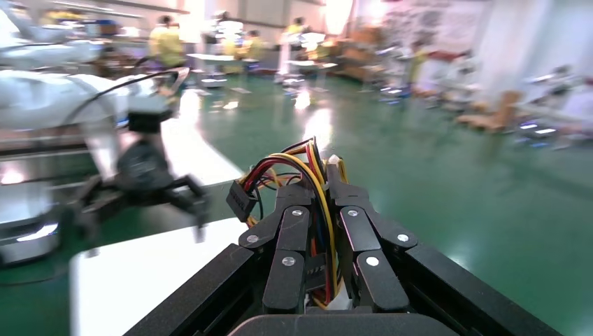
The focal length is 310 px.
Is it the case that the surface at 471,66 lies farther from the camera than the surface at 304,27? Write 1 for yes and 0 for no.
0
what is distance of the surface at 430,44 to the camera
Tell me briefly.
The camera is 5.28 m from the surface at 430,44.
What depth would a depth sensor at the camera report for the surface at 439,115? Tell me briefly.
It's roughly 5.35 m from the lens.
Judging from the image, how far is the surface at 401,24 from the surface at 304,27? Tell me briefly.
The distance is about 1.84 m.
What's the distance from my viewpoint to the surface at 401,24? Tell me briefly.
Estimated at 5.48 m.
Check whether the distance from the camera to the surface at 30,255 is below 4 m. Write 1 for yes and 0 for no.
1
What distance separates the surface at 201,156 from the camera? Tell me briefly.
Maybe 1.67 m.
Distance of the surface at 439,115 relative to the surface at 471,66? Tell me briefly.
About 0.90 m, straight-line.
